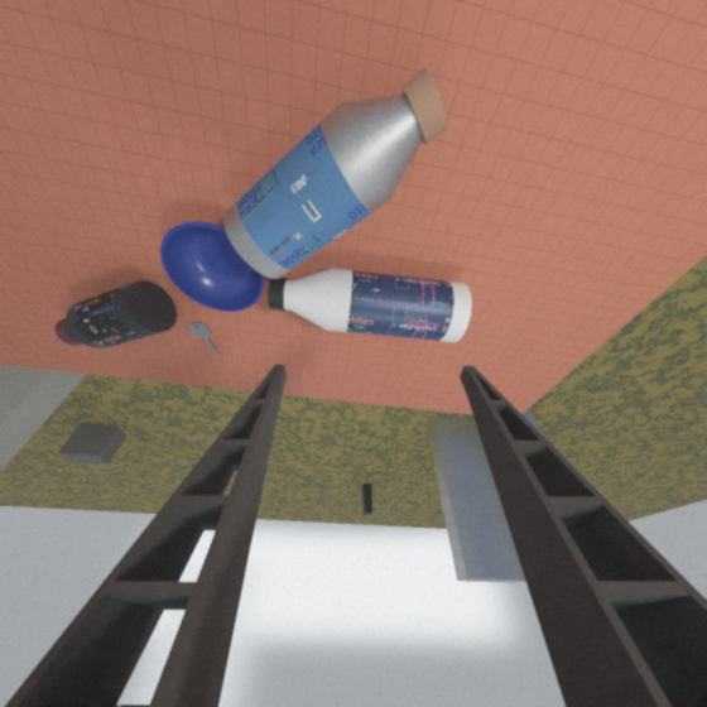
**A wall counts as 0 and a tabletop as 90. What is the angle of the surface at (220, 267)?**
90°.

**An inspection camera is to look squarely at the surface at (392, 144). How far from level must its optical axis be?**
61°.

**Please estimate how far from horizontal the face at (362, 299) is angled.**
41°.

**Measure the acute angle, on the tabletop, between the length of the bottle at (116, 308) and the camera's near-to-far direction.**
72°.

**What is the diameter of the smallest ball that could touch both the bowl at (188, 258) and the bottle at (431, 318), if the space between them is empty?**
5 mm.

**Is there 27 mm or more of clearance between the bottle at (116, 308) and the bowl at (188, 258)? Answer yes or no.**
Yes.

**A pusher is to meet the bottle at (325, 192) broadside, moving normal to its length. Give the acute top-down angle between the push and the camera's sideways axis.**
55°.

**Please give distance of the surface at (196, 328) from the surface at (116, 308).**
76 mm.

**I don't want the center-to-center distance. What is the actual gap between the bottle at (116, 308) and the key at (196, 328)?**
21 mm.

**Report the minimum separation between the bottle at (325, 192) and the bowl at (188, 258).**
9 mm.

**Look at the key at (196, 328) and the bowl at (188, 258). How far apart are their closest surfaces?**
55 mm.

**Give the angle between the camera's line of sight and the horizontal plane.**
44°.

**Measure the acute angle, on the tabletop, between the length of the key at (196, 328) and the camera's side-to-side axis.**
83°.

